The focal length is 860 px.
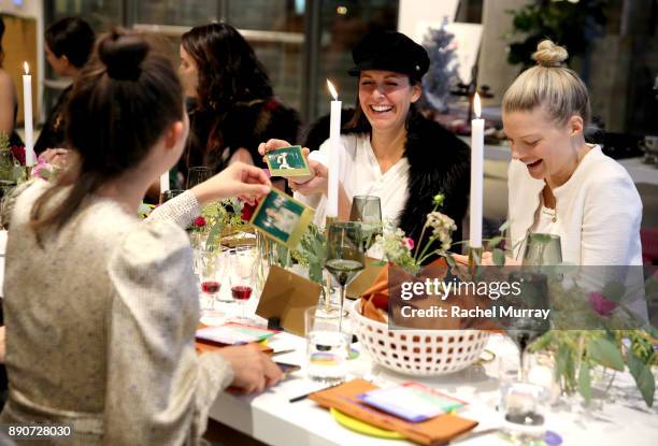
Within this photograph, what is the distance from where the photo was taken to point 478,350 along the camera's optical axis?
169cm

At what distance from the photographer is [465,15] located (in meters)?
5.26

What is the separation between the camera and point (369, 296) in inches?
69.6

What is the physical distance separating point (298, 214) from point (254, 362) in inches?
13.7

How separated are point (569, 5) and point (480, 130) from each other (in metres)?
4.32

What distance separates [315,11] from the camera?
7.75 meters

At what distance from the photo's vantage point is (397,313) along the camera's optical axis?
1.68 m

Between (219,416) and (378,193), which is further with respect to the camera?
(378,193)

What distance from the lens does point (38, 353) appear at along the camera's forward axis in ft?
4.83

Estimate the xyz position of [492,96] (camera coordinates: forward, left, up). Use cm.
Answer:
(528, -101, 78)

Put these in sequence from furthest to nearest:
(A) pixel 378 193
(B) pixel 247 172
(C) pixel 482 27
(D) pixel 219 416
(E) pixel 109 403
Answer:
(C) pixel 482 27, (A) pixel 378 193, (B) pixel 247 172, (D) pixel 219 416, (E) pixel 109 403

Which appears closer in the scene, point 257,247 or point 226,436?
point 226,436

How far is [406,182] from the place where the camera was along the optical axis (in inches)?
119

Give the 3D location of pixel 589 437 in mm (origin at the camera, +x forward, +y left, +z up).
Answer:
(1465, -444, -367)

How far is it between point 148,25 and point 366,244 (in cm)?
685

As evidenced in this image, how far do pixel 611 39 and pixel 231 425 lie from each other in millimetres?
5059

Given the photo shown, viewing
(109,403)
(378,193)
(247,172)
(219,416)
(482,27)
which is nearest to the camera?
(109,403)

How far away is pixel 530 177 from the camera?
2678 mm

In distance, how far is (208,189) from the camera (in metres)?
2.02

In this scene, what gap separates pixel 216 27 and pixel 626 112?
3.26m

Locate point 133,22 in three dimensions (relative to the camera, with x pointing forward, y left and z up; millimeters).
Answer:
(8297, 1884, 1941)

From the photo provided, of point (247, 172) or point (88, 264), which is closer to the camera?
point (88, 264)

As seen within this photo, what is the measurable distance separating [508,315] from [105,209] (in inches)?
30.9
